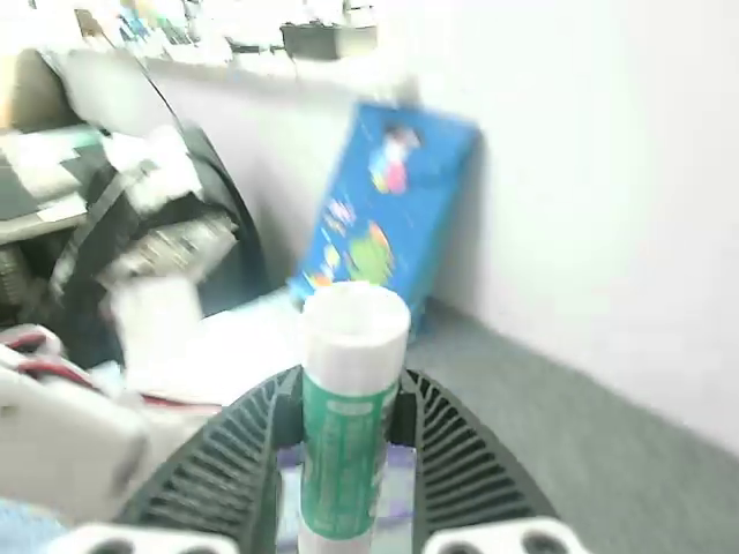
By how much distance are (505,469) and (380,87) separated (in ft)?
1.907

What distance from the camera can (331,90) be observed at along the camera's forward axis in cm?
71.0

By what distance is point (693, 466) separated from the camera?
43.8 centimetres

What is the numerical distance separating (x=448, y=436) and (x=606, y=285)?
0.443m

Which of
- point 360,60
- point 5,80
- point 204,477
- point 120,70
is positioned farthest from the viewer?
point 5,80

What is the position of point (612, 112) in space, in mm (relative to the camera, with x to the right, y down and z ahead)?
(194, -138, 438)

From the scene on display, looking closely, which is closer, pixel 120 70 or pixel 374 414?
pixel 374 414

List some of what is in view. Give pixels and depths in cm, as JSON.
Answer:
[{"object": "blue box", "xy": [388, 207], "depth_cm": 60.9}, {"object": "white wall", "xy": [601, 174], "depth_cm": 46.4}]

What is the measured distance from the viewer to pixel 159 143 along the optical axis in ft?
2.775

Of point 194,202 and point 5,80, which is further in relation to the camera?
point 5,80

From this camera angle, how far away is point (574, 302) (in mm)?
528

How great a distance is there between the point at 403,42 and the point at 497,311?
326mm

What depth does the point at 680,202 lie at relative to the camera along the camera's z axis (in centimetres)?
42.1

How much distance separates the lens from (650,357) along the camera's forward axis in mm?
484

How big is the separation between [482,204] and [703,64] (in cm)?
24.7

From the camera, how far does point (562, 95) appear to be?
0.468m

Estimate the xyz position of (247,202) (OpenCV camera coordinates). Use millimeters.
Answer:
(-272, -153, 1064)

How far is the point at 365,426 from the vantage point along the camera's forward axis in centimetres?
11.1
